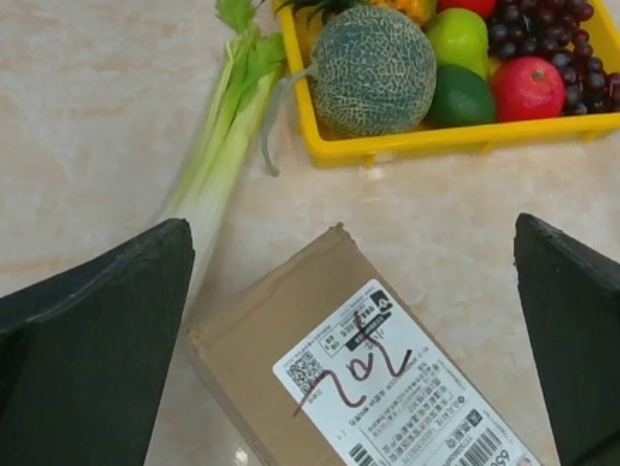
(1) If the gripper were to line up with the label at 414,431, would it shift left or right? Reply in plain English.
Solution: I'm going with right.
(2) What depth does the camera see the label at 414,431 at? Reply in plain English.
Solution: The camera is 0.281 meters from the label at 414,431.
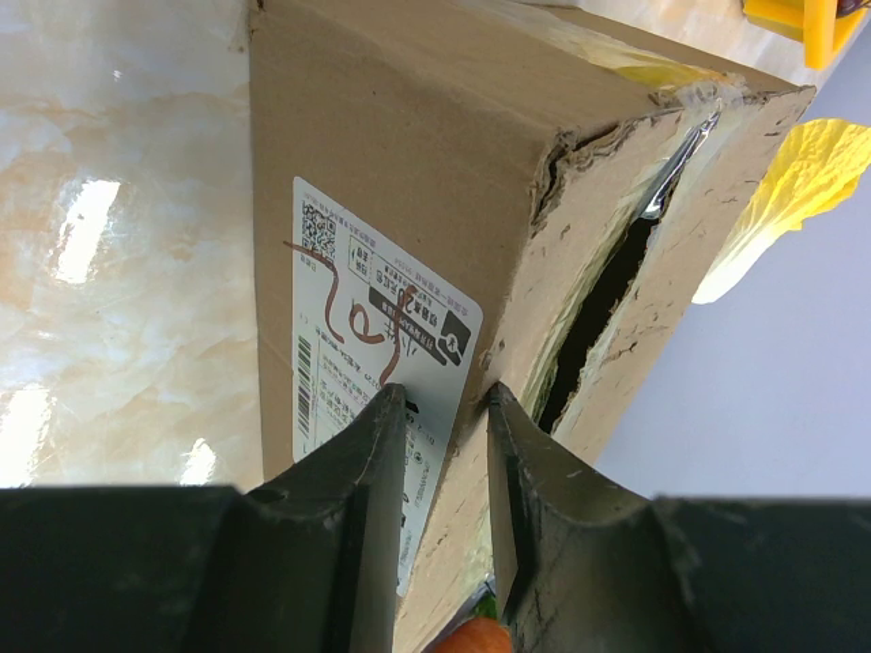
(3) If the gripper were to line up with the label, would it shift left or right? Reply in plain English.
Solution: I'm going with left.
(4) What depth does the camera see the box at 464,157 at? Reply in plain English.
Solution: The camera is 0.102 meters from the box.
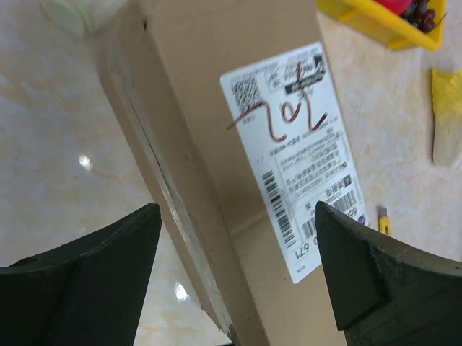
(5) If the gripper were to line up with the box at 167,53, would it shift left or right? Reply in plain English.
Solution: I'm going with left.
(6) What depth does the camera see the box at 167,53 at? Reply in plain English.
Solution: The camera is 0.126 meters from the box at 167,53.
